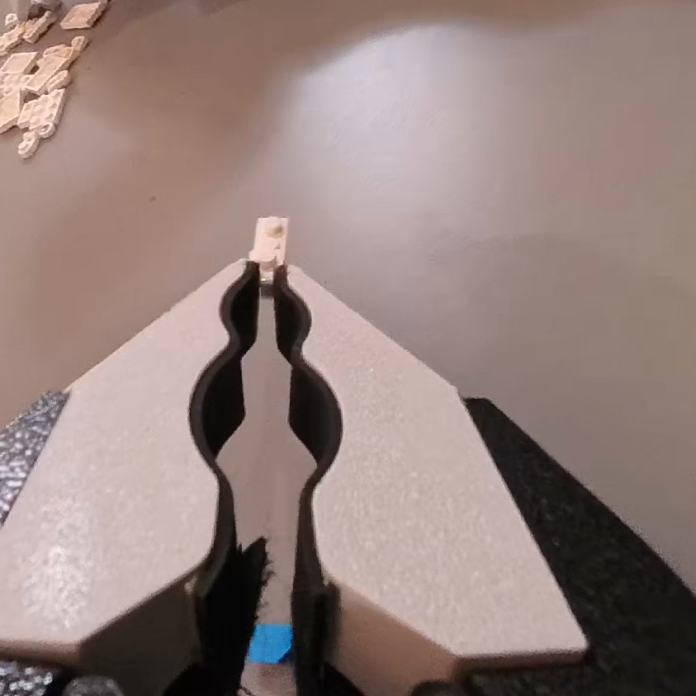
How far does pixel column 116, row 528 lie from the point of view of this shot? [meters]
0.073m

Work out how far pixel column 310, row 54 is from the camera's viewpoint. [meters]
0.265m

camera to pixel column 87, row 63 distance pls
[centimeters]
32.9cm

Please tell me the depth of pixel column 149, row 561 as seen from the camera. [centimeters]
7.0cm

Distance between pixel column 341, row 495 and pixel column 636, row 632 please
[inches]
1.3in

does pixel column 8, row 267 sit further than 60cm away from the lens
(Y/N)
N

